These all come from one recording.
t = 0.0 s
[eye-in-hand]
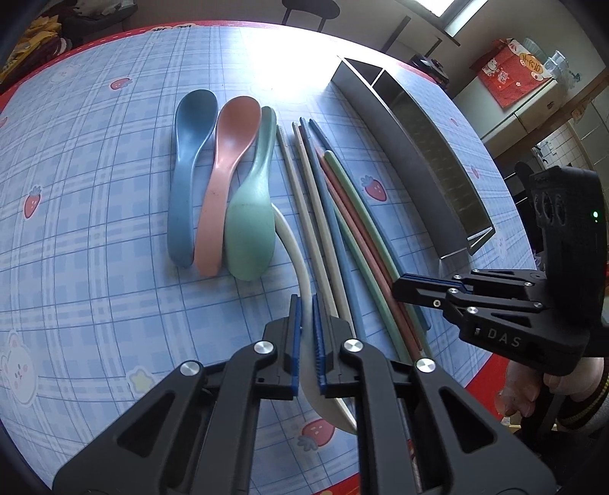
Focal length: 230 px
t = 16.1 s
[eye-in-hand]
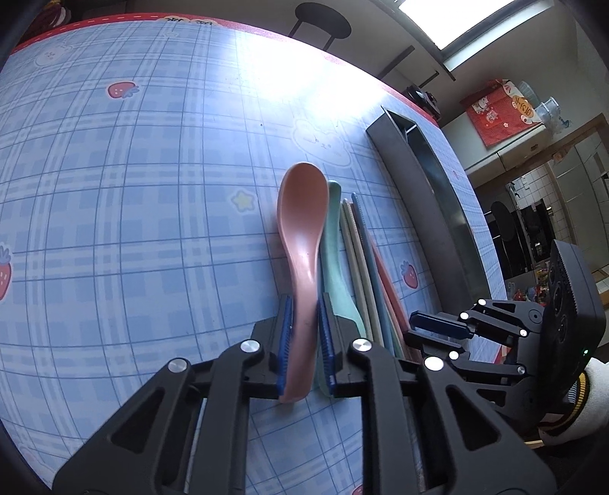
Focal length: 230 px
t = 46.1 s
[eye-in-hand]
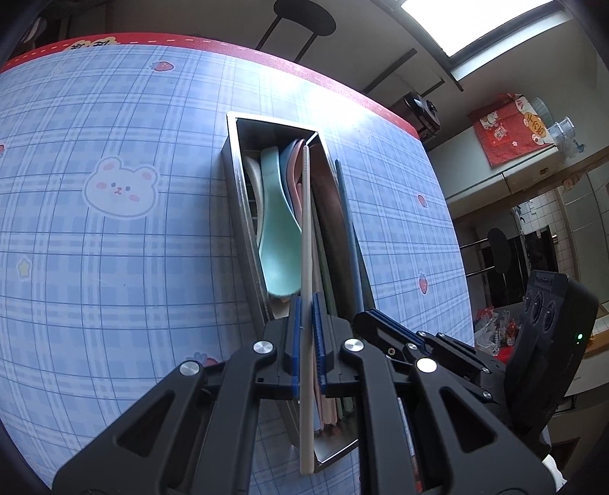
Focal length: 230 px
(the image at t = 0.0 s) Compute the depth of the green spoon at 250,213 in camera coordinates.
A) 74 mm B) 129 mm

B

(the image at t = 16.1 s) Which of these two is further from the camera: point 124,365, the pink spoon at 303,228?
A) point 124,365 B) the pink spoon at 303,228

B

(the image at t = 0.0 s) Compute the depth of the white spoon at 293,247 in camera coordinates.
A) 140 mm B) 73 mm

A

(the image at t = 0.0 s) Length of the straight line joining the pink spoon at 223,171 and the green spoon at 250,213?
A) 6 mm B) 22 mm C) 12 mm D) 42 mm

D

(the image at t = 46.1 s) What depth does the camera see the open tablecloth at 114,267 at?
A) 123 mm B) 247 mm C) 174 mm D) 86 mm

A

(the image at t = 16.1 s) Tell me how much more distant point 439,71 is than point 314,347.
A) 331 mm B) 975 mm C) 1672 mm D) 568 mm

B

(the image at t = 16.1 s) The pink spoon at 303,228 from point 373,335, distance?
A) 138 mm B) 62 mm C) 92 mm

C

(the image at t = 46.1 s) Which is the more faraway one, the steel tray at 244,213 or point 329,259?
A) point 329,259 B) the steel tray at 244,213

A

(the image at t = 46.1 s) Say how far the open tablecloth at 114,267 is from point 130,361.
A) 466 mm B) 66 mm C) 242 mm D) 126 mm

B

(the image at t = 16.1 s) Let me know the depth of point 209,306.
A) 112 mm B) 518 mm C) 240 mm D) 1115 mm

A

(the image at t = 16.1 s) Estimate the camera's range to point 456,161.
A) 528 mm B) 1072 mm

A

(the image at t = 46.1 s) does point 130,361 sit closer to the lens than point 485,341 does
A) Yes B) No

A

